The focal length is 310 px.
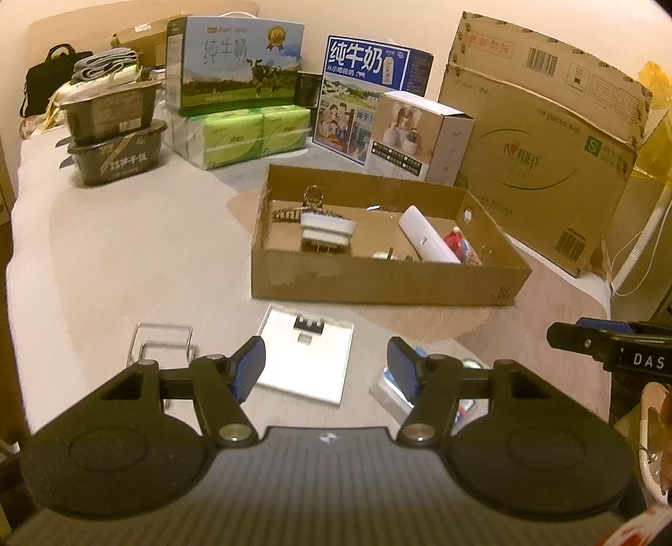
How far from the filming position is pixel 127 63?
79.2 cm

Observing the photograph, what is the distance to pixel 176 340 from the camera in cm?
26.1

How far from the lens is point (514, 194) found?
0.498m

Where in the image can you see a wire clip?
[162,349]

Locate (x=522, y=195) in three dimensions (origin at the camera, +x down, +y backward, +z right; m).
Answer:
(-0.131, -0.487, 0.360)

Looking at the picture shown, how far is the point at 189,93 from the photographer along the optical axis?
0.473m

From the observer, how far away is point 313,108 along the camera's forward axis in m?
0.699

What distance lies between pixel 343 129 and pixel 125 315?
0.579 meters

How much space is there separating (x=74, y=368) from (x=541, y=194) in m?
0.704

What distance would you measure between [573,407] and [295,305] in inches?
11.16

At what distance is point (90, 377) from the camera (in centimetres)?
20.7

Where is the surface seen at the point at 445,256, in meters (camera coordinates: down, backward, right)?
(-0.012, -0.373, 0.148)

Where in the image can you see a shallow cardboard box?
(378, 282)

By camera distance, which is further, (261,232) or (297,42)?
(297,42)

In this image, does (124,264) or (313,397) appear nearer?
(313,397)

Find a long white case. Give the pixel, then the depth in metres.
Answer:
(426,242), 0.407 metres

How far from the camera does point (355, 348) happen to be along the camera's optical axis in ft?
0.956

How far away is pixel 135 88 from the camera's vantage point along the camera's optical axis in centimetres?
40.1

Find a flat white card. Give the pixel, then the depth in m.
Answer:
[308,359], 0.272 m

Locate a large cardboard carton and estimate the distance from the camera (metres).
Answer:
(542,156), 0.430 metres

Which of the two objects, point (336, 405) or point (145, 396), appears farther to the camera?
point (336, 405)

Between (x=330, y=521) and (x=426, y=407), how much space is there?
40 millimetres

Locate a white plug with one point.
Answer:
(384, 255)
